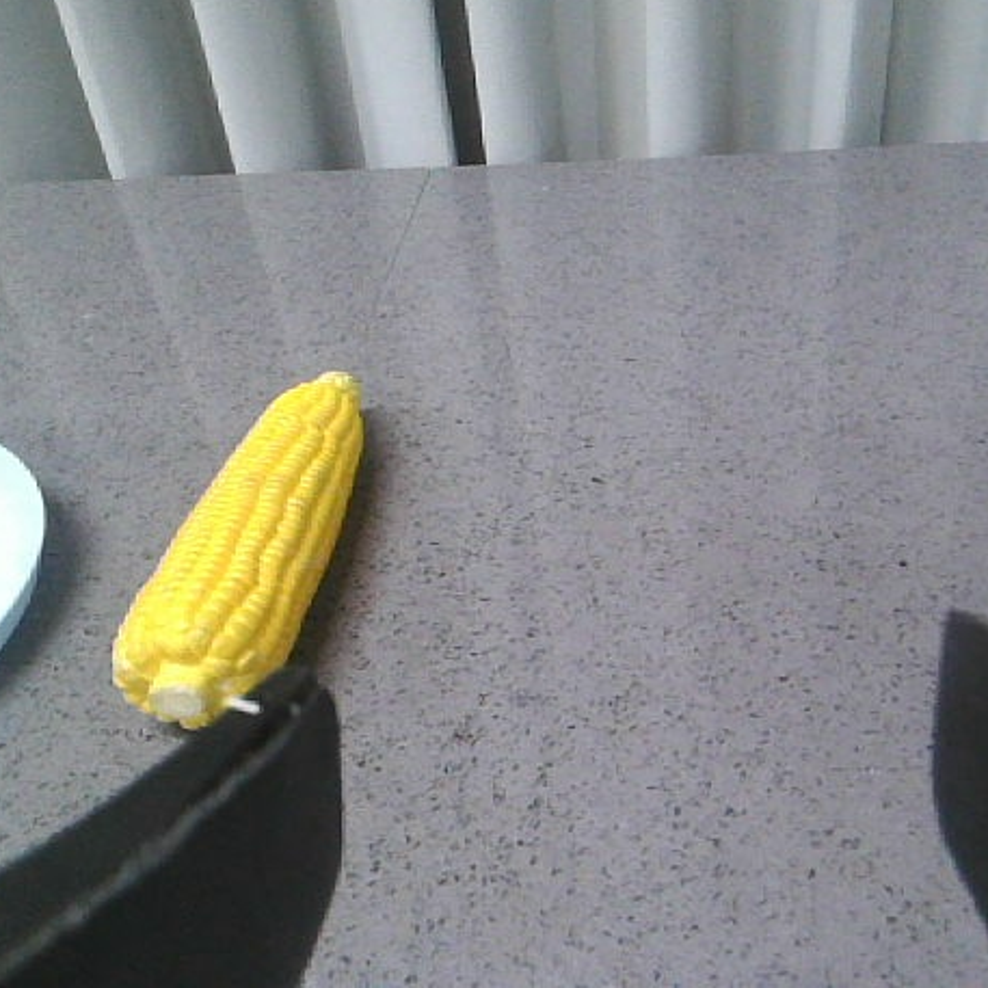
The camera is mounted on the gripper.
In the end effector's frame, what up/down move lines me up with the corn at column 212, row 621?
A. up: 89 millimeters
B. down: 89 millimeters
B.
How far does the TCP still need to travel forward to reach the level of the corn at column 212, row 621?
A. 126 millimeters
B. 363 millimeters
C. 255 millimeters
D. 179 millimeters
D.
